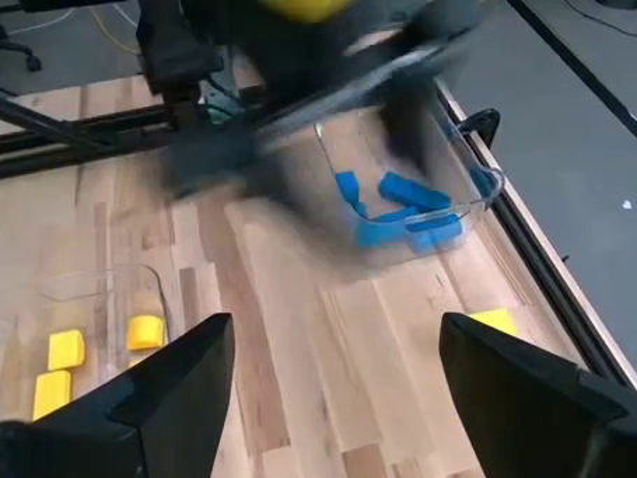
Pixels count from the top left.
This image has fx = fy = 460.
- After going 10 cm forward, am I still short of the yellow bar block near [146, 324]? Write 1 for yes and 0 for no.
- 1
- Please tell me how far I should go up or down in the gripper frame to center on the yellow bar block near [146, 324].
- 18.9 cm down
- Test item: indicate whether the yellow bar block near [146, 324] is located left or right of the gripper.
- left
